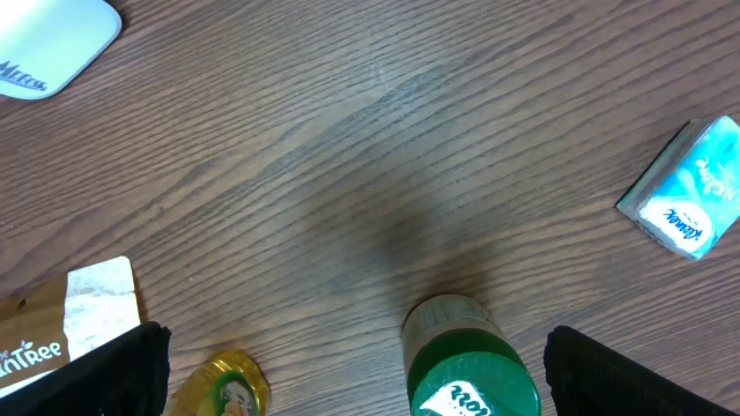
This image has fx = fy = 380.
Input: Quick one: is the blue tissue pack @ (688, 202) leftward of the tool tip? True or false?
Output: False
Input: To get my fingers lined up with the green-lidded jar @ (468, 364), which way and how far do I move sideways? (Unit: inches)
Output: Right: 1.9 inches
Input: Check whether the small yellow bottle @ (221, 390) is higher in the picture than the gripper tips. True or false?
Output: False
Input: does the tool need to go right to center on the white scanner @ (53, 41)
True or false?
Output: False
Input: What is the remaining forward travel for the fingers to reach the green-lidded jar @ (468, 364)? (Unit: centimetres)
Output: 6.1 centimetres
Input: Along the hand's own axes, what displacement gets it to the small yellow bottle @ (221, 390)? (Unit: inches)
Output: Left: 3.6 inches; down: 5.2 inches; forward: 3.7 inches
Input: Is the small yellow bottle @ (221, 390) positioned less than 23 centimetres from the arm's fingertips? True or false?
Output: True
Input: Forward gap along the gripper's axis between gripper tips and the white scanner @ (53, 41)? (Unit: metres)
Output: 0.171 metres
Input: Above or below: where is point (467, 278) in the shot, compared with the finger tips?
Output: Above
